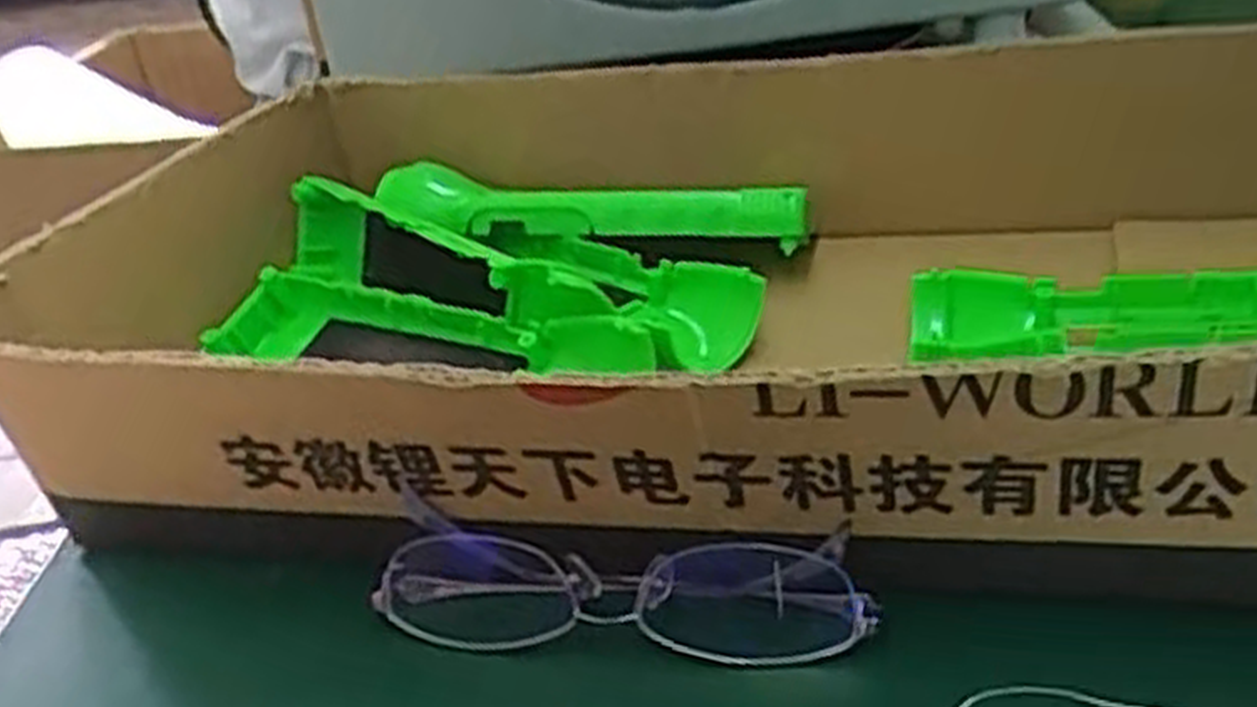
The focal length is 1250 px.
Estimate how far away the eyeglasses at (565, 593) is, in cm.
31.2
